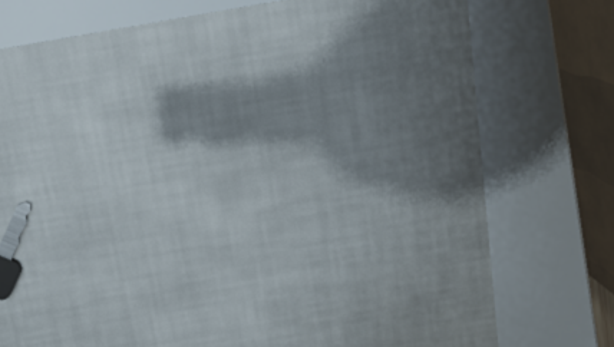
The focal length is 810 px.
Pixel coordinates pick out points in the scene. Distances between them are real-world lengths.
How far is the spot at <464, 75> to the spot at <264, 281>? No need to be exact. Reply in plain English.

Measured in 3D, the distance from the spot at <464, 75> to the spot at <264, 281> is 13 centimeters.

If you measured straight from the spot at <432, 113> to the key at <2, 260> with a ruler, what would you get? No need to be exact. Reply in plain English.

From the spot at <432, 113> to the key at <2, 260> it is 21 centimeters.

Let me know the depth of the spot at <432, 113>. No need to be exact. Reply in plain English.

From where the picture was taken, the spot at <432, 113> is about 38 centimeters away.

So how far away from us is the key at <2, 260> in this picture? No need to be exact. Reply in plain English.

Along the camera's viewing axis, the key at <2, 260> is 36 centimeters out.

Would you say the spot at <270, 93> sits under 80 centimeters away from the camera?

Yep.

